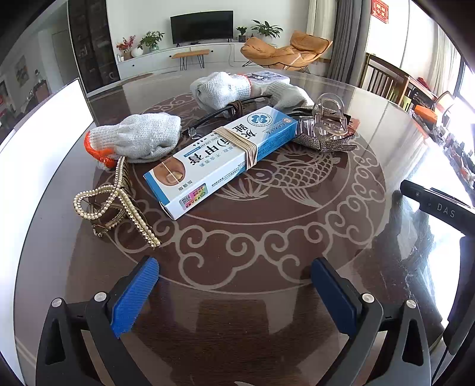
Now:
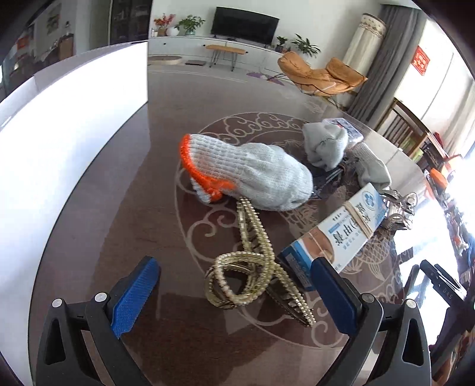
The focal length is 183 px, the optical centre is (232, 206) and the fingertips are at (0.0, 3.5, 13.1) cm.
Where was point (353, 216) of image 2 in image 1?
[224, 137]
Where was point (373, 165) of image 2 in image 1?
[284, 93]
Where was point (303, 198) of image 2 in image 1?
[166, 139]
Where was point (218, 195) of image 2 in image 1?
[109, 161]
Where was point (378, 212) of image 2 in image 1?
[273, 126]
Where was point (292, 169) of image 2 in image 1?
[152, 121]
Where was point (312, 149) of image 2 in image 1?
[199, 101]
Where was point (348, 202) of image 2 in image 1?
[221, 127]
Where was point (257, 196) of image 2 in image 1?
[127, 151]
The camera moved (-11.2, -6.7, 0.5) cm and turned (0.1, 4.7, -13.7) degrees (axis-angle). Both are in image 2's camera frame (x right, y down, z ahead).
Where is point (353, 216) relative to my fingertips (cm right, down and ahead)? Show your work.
In image 1: (224, 137)
Lens distortion: too large to triangulate
Depth by eye ≈ 13.7 cm
Right of the camera ≈ 10.7 cm
Down from the camera ≈ 1.0 cm
Offset = (right, down, depth) − fingertips = (10.7, 1.0, 13.7) − (0.0, 3.5, 13.1) = (10.7, -2.5, 0.6) cm
Between the fingers? no
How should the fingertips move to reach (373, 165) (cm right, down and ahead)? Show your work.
In image 1: (284, 93)
Lens distortion: too large to triangulate
Depth by eye ≈ 19.2 cm
Right of the camera ≈ 19.4 cm
Down from the camera ≈ -5.6 cm
Offset = (right, down, depth) − fingertips = (19.4, -5.6, 19.2) − (0.0, 3.5, 13.1) = (19.4, -9.1, 6.1) cm
Between the fingers? no
